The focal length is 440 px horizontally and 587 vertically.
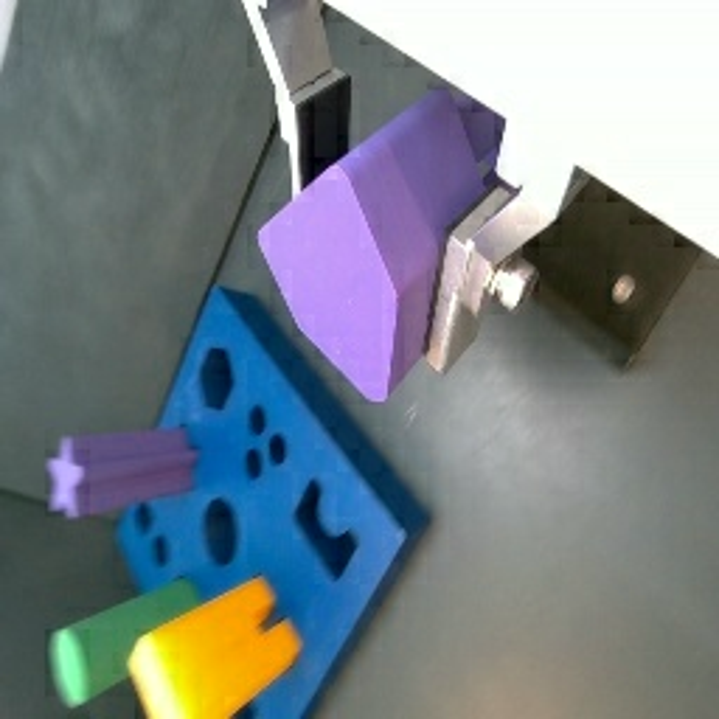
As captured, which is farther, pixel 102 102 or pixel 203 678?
pixel 102 102

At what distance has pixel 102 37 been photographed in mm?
366

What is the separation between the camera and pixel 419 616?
13.00 inches

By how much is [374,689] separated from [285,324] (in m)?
0.243

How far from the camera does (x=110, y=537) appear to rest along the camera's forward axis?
1.650 ft

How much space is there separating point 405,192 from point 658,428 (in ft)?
0.744

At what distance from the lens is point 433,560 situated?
326mm

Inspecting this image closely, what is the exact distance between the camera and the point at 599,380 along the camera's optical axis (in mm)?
274

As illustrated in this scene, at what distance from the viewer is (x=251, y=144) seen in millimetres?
414

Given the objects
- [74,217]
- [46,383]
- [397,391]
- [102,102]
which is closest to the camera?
[397,391]

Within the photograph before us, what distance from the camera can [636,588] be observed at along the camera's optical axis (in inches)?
10.28

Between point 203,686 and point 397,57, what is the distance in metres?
0.367

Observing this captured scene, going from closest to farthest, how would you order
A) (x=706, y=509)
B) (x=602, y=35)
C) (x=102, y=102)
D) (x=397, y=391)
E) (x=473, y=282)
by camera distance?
(x=602, y=35), (x=473, y=282), (x=706, y=509), (x=397, y=391), (x=102, y=102)

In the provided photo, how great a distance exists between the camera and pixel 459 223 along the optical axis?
0.121m

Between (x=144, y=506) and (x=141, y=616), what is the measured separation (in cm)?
11.7

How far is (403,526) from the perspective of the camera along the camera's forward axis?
291mm

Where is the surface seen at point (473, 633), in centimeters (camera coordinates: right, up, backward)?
(8.7, -14.4, -31.0)

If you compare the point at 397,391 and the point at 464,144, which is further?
the point at 397,391

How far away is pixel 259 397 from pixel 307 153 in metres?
0.217

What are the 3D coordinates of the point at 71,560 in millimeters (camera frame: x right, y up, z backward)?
(-300, -159, -467)

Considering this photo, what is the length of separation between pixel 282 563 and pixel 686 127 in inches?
12.87

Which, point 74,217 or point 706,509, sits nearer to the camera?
point 706,509

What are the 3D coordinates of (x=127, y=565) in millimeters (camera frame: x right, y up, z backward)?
(-252, -172, -492)
